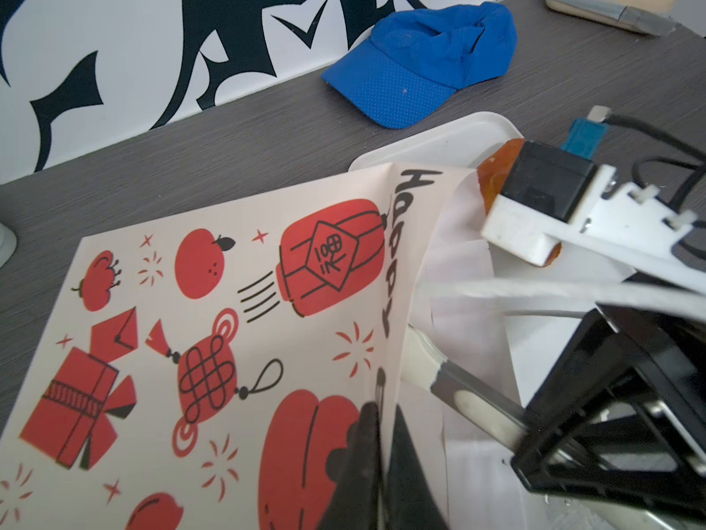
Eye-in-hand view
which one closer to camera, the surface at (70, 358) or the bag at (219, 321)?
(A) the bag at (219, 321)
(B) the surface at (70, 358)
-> A
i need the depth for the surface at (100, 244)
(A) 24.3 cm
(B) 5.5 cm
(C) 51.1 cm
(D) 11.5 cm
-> A
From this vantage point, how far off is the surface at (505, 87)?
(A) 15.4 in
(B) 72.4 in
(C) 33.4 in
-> A
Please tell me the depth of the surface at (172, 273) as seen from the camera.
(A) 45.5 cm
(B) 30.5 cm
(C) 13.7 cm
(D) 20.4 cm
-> D
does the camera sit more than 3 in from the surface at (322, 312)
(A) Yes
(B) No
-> A
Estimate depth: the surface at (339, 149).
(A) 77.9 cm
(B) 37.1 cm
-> B
